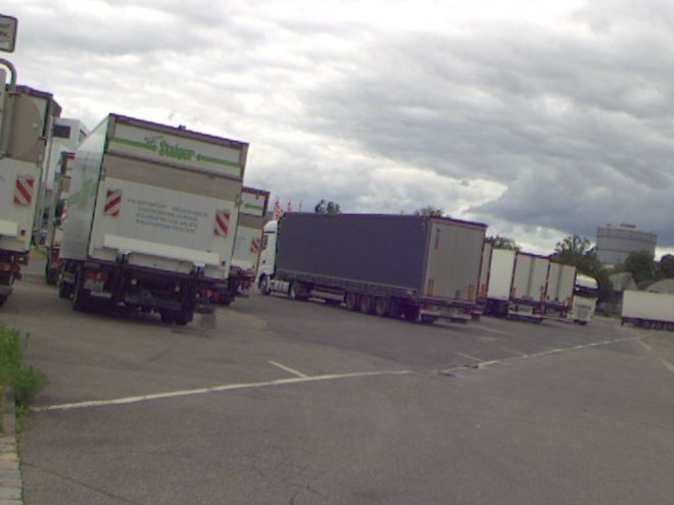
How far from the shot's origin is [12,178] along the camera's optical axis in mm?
16747

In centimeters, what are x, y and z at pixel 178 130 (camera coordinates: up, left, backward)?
(215, 288, -1886)

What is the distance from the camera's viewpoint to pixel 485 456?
8.94 meters

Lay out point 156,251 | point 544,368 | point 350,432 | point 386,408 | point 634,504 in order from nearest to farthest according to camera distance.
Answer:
point 634,504 → point 350,432 → point 386,408 → point 156,251 → point 544,368

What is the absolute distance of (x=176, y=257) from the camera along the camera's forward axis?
1869 cm

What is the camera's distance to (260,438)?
8289 mm

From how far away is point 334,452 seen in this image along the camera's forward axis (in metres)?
8.06

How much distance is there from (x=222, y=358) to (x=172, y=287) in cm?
514

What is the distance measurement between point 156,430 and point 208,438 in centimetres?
42

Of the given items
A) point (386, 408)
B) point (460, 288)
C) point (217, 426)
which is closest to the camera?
point (217, 426)

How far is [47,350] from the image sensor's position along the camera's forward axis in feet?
39.7

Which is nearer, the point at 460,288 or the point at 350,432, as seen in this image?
the point at 350,432

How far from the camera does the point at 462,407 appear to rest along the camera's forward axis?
12.5 metres

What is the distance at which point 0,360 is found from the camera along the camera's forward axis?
28.1 feet

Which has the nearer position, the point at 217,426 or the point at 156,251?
the point at 217,426

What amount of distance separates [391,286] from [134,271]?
21057 mm

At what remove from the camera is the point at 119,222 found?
18.5 m

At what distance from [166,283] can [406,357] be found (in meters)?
5.53

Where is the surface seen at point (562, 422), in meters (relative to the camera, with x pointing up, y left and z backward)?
(-2.07, -2.84, -12.47)

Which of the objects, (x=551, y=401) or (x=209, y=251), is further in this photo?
(x=209, y=251)

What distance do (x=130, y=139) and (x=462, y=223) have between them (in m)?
20.8

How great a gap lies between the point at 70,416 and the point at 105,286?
12.3m

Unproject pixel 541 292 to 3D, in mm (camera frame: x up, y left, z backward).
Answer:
(-2329, -12345, -59734)
